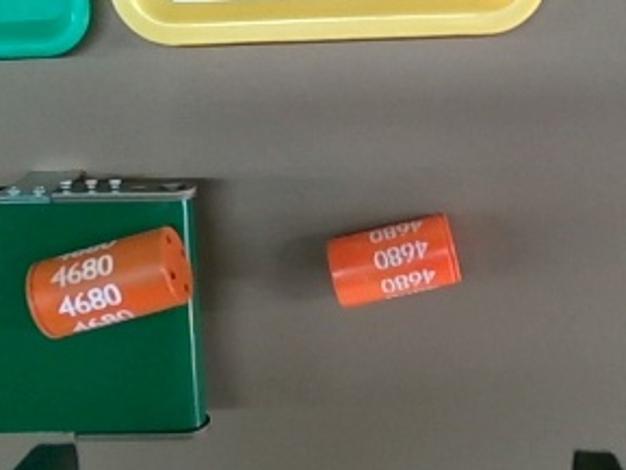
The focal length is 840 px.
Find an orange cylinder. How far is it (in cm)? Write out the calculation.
Location: (135, 276)
Edges: (28, 305), (189, 262)
Size in pixels = √((189 − 28)² + (305 − 262)²) = 167 px
True size ≈ 9.3 cm
Depth = focal length × true size ÷ size in pixels = 840 × 9.3 ÷ 167 = 46.8 cm
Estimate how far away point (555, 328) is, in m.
0.583
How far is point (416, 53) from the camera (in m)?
0.538
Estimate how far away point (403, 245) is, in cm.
53.1
